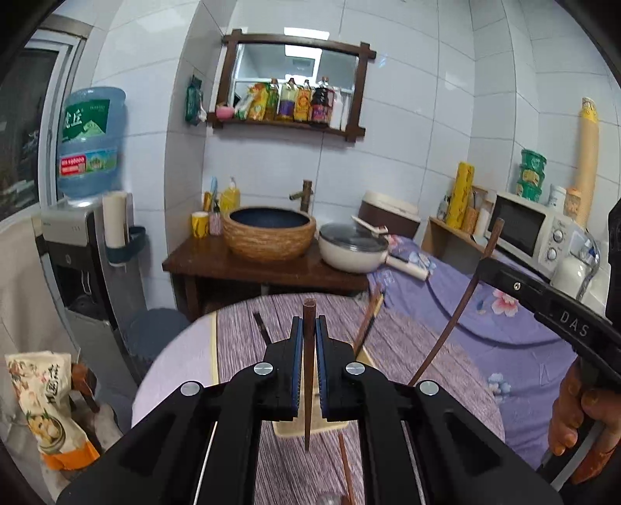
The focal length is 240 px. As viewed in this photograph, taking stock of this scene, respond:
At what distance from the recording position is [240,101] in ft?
2.92

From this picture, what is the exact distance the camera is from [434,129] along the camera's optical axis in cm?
105.1

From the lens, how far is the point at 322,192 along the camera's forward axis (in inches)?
46.42

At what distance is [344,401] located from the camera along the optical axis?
0.07 m

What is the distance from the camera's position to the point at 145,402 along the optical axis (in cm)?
30.1

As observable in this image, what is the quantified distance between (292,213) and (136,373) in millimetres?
1040

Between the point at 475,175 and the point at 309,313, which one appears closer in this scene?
the point at 309,313

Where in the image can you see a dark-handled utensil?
(262,328)

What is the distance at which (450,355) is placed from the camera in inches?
20.67

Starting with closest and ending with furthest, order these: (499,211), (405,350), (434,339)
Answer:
(405,350) < (434,339) < (499,211)

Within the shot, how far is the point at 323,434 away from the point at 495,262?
1.220 feet

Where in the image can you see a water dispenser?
(85,241)

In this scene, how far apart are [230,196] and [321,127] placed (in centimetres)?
53.6

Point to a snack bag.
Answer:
(51, 408)

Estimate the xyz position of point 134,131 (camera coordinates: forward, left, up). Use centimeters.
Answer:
(60.5, 65.5, 48.5)

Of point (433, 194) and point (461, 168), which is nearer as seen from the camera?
point (461, 168)

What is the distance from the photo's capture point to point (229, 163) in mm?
1074

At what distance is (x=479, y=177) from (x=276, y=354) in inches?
56.93

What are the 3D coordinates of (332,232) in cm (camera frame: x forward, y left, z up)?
(92.6, -8.7, 11.3)

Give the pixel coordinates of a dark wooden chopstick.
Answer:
[309, 389]

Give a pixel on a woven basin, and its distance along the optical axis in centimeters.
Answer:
[270,233], 79.9 centimeters

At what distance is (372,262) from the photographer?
0.86 metres

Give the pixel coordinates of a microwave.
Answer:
(532,229)
